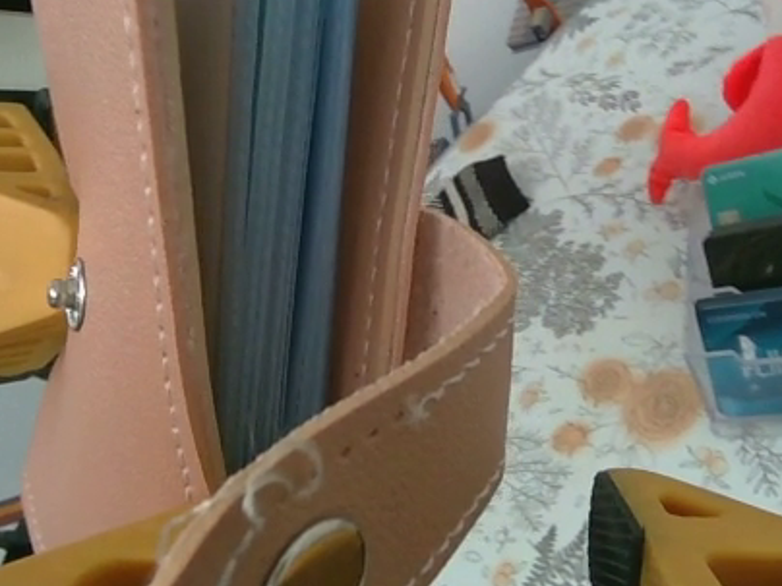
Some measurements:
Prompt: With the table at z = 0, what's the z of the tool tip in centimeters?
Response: To bring its tips level with the table, the hand must descend 26.9cm.

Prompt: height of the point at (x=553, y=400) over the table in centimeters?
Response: The point at (x=553, y=400) is 0.0cm above the table.

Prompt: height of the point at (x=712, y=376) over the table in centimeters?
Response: Measured up from the table, the point at (x=712, y=376) is at 3.1cm.

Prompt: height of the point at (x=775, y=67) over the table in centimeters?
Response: The point at (x=775, y=67) is 6.2cm above the table.

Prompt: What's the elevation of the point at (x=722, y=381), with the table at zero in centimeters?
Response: Relative to the table, the height of the point at (x=722, y=381) is 2.8cm.

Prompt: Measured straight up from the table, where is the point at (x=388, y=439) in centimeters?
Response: Relative to the table, the height of the point at (x=388, y=439) is 29.1cm.

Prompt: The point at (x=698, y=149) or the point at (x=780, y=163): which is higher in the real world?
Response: The one that's higher is the point at (x=780, y=163).

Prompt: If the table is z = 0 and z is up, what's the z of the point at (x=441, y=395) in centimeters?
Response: The point at (x=441, y=395) is 28.8cm above the table.

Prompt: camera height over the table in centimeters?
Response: The camera is 34.1cm above the table.

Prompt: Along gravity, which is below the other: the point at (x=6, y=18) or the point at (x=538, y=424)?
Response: The one that's lower is the point at (x=538, y=424).

